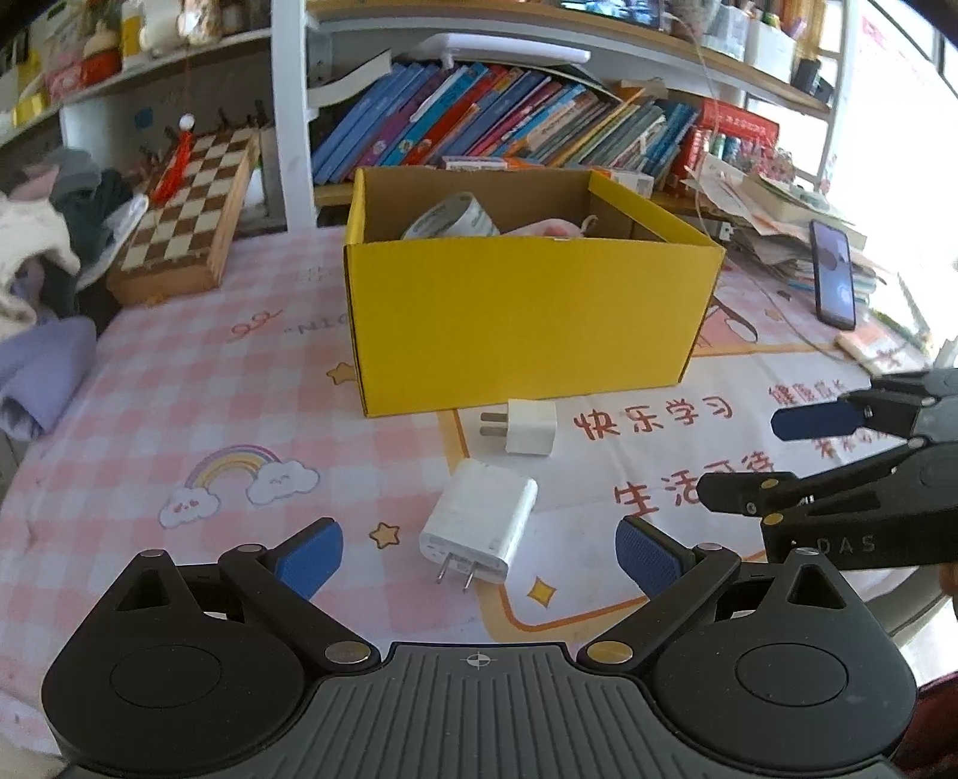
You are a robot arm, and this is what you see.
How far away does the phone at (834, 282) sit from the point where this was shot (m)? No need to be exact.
Close to 0.47 metres.

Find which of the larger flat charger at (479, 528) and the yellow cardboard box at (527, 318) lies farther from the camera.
That's the yellow cardboard box.

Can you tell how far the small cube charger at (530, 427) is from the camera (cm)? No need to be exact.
Approximately 26 centimetres.

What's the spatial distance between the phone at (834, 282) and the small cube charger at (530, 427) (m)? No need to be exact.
~0.55 metres

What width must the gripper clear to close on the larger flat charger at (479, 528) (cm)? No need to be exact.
My estimate is 4 centimetres.

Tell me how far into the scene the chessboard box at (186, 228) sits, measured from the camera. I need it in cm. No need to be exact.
It's roughly 40 centimetres from the lens.

